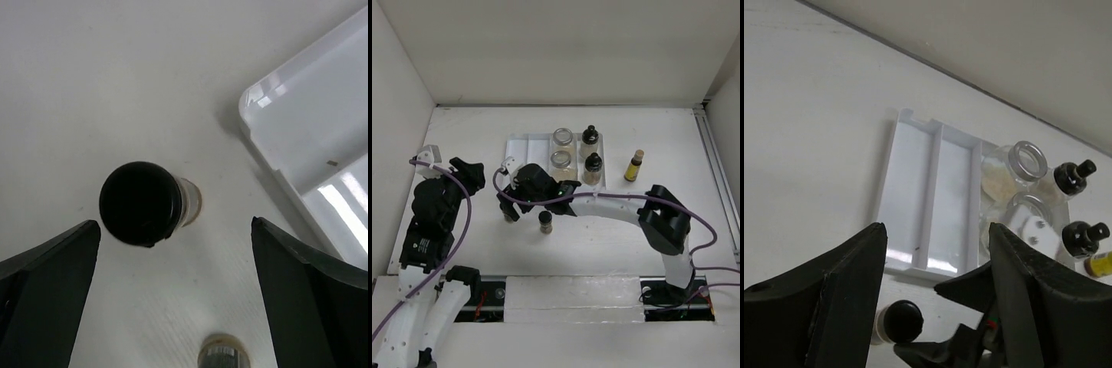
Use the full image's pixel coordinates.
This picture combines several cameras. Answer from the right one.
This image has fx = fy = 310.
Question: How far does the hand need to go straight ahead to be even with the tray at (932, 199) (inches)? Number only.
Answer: 9

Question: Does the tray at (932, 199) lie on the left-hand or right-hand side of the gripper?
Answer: left

